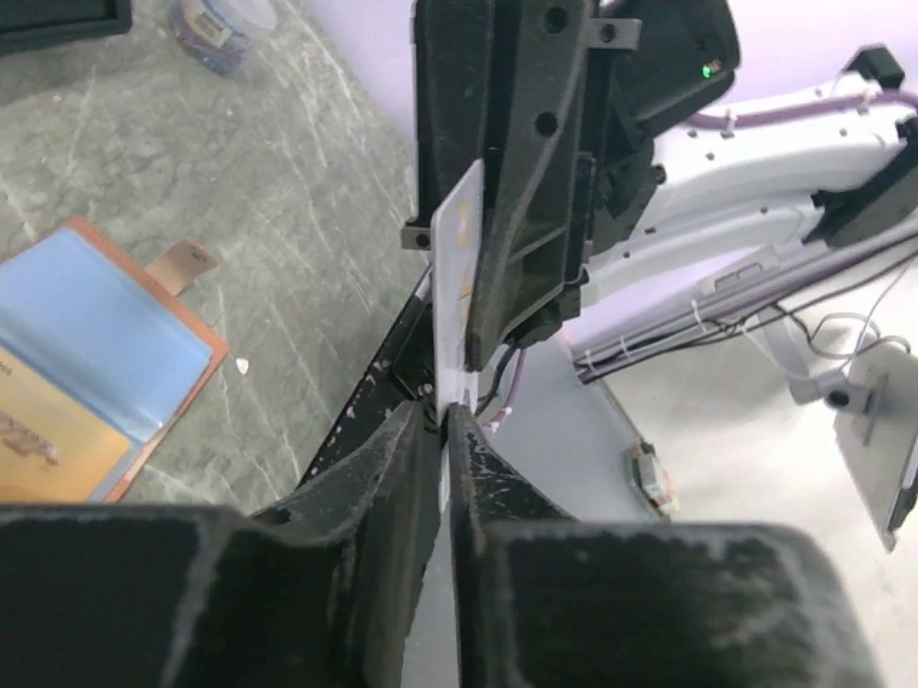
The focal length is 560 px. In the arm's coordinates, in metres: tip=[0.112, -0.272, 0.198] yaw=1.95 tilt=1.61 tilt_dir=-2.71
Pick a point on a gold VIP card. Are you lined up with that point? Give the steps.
Gold VIP card: pixel (59, 450)
Going straight down, the gripper lands at: (110, 583)
Error right in the picture: about -0.045 m
Error up in the picture: about 0.038 m
Picture right, in the arm's axes = (cos(yaw), sin(yaw)) = (cos(1.95), sin(1.95)) = (-0.370, 0.929)
Picture up, in the arm's axes = (-sin(yaw), cos(yaw)) = (-0.929, -0.370)
Move = error right * picture right + error up * picture up = -0.045 * (-0.370, 0.929) + 0.038 * (-0.929, -0.370) = (-0.019, -0.056) m
Target = tip + move = (0.112, -0.272) + (-0.019, -0.056) = (0.093, -0.328) m
Length of the move = sqrt((-0.019)^2 + (-0.056)^2) = 0.059 m
Lined up (within 0.02 m)? 0.059 >= 0.02, so no
